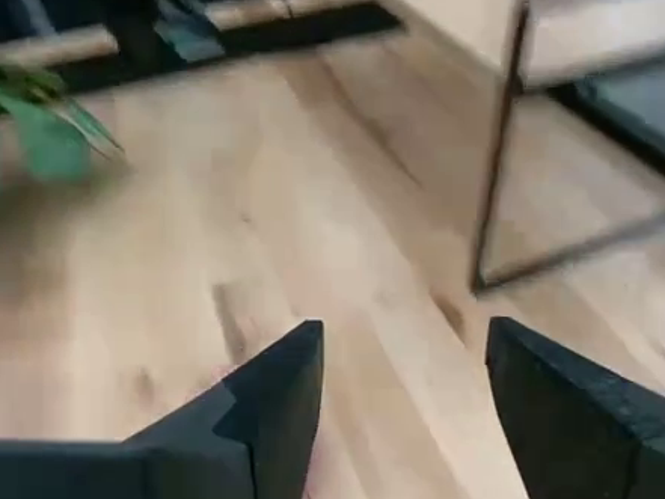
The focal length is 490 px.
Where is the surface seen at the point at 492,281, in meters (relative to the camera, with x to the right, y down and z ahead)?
(0.107, 0.021, 0.319)

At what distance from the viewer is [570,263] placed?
326 millimetres

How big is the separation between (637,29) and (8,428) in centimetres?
39.7

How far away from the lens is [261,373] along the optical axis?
0.254 feet

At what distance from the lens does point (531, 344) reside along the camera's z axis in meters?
0.09

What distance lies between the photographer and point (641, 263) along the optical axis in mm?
321

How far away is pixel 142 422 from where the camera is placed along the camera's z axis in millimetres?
273

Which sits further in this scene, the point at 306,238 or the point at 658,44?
the point at 306,238

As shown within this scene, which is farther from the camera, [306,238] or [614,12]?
[306,238]

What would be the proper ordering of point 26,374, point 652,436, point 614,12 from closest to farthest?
point 652,436 < point 614,12 < point 26,374

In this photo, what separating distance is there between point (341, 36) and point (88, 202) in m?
0.36

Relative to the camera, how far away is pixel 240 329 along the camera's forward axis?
31.2cm

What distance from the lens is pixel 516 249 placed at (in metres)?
0.34

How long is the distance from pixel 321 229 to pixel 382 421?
15.6 cm

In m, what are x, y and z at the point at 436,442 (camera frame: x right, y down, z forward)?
(0.054, 0.101, 0.250)

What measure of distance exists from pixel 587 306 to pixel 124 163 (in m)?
0.40

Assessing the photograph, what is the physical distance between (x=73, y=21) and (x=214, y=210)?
112.8cm

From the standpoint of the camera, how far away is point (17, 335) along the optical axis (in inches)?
12.72

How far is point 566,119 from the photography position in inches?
17.61

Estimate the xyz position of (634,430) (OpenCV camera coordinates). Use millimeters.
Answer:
(37, 22, 57)

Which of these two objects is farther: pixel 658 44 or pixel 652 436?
pixel 658 44

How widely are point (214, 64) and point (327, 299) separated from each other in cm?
37.8

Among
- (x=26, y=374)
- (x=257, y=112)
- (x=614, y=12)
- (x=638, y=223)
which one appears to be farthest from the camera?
(x=257, y=112)
